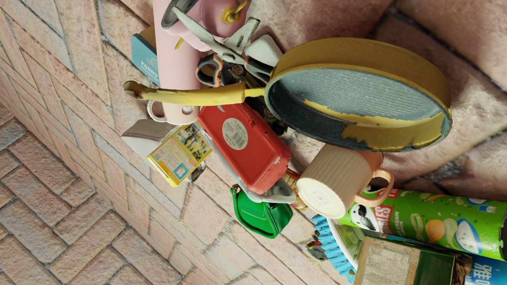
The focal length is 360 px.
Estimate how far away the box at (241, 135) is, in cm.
55.1
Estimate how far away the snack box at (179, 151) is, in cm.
78.6
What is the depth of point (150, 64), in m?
0.639
